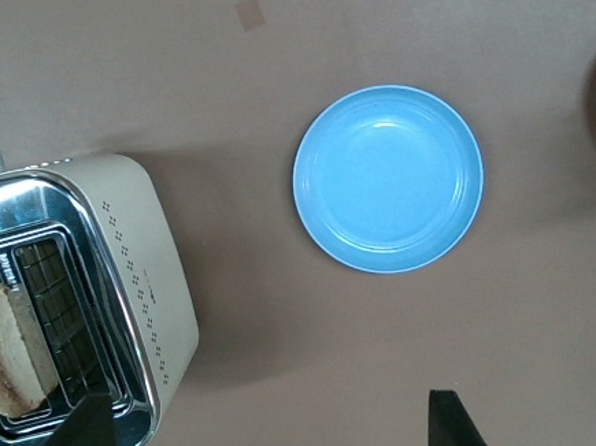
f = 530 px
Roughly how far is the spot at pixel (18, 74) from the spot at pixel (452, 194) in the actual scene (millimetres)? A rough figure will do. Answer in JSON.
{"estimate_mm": 479}

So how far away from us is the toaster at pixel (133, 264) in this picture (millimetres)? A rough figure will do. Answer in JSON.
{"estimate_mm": 452}

